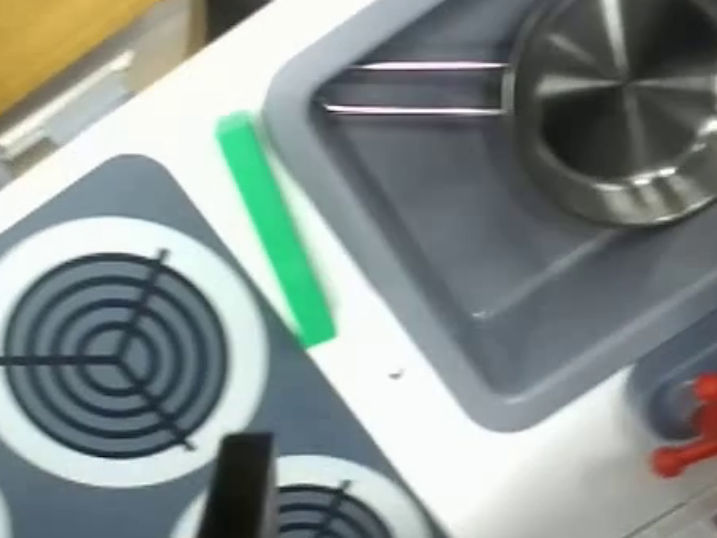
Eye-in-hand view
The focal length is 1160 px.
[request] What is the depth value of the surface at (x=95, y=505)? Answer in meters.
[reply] roughly 0.483 m
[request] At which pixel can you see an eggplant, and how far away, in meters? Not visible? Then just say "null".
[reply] null
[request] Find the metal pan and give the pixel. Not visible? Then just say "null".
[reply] (x=637, y=87)
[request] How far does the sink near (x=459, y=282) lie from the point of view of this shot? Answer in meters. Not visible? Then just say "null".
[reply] roughly 0.532 m
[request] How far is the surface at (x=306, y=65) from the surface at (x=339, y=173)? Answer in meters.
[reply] roughly 0.042 m
